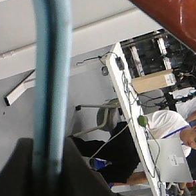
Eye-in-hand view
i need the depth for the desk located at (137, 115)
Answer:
The depth is 210.6cm.
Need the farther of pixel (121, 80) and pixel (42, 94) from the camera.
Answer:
That's pixel (121, 80).
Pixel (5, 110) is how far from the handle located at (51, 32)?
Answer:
I'd say 188.0cm.
